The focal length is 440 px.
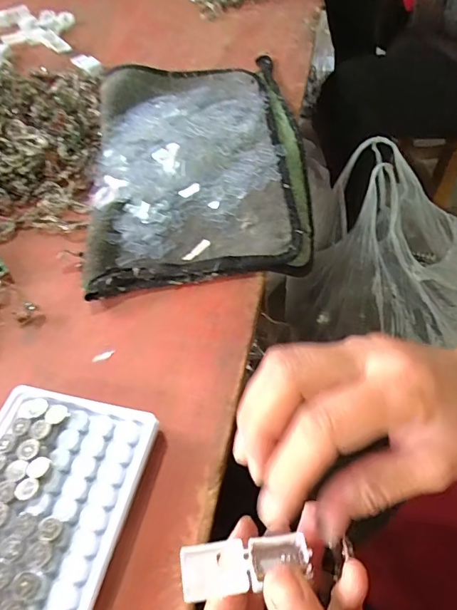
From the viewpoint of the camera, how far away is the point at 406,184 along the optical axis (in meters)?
0.692

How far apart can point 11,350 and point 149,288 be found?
105mm

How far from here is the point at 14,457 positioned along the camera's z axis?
0.799ft

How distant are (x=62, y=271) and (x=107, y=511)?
190 millimetres

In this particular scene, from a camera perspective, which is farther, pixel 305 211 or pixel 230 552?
pixel 305 211

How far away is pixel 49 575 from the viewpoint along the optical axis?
21.5cm

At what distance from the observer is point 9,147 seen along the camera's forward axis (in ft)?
1.325

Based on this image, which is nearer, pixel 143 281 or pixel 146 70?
pixel 143 281

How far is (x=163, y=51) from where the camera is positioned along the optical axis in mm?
559

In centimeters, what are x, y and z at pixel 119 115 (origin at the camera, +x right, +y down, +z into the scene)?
(-11.0, -19.1, 44.5)

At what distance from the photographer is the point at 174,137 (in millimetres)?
405

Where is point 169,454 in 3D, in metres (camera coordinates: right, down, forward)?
(-0.035, 0.088, 0.259)

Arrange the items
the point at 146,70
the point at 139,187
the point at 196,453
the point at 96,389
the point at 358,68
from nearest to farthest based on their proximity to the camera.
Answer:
the point at 196,453 < the point at 96,389 < the point at 139,187 < the point at 146,70 < the point at 358,68

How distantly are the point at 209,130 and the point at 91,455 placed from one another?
0.996 ft

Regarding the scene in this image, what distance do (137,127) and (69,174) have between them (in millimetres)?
79

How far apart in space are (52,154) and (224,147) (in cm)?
15.6

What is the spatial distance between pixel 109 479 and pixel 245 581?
0.093 meters

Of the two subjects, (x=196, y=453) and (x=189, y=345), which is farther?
(x=189, y=345)

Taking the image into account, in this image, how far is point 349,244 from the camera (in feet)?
2.331

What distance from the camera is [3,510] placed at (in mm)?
229

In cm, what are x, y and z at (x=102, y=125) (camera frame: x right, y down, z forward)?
(-12.5, -17.9, 43.9)

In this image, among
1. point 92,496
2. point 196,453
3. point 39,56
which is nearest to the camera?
point 92,496

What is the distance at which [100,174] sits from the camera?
395 mm
